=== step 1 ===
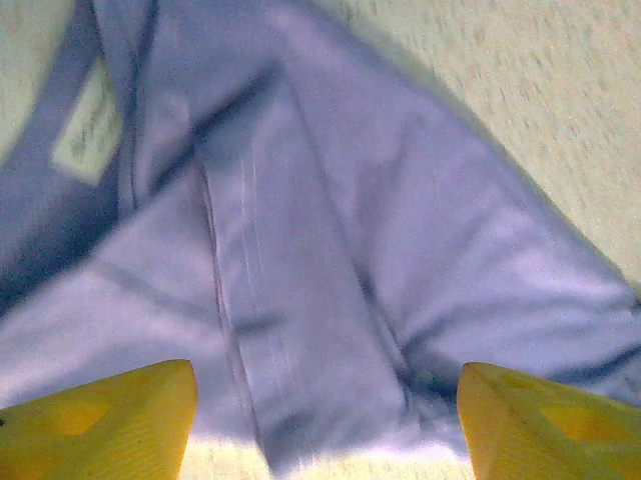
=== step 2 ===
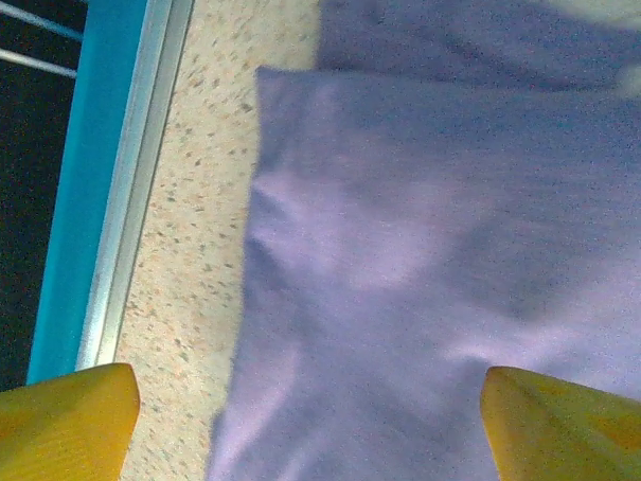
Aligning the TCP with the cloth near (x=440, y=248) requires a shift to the right.
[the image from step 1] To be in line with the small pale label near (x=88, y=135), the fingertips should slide 8 centimeters to the left.
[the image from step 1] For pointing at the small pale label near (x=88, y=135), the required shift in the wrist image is up.
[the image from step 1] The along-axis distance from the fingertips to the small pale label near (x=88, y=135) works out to 7 centimeters.
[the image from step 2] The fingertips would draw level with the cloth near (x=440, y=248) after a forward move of 6 centimeters.
